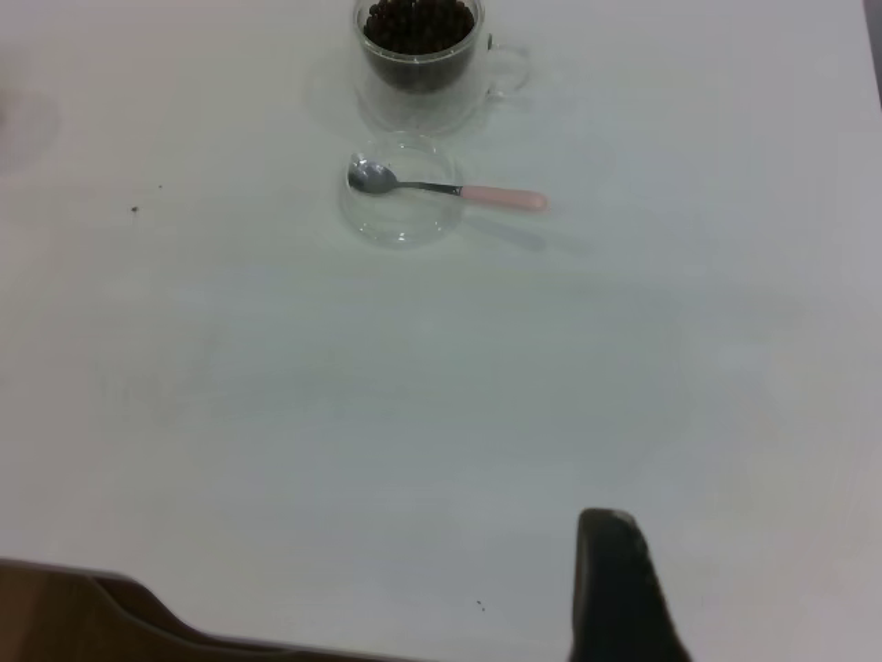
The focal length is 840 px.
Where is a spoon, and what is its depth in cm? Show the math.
Pixel: (372, 178)
Endpoints: (349, 171), (534, 211)
Apparent size = √((534 − 349)² + (211 − 171)²) = 189 px
True size ≈ 12.9 cm
Distance from the camera = focal length × true size ÷ apparent size = 840 × 12.9 ÷ 189 = 57.3 cm
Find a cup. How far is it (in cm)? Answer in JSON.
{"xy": [423, 95], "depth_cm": 57.2}
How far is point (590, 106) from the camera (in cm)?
60.4
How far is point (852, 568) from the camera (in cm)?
45.1
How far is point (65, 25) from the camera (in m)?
0.653
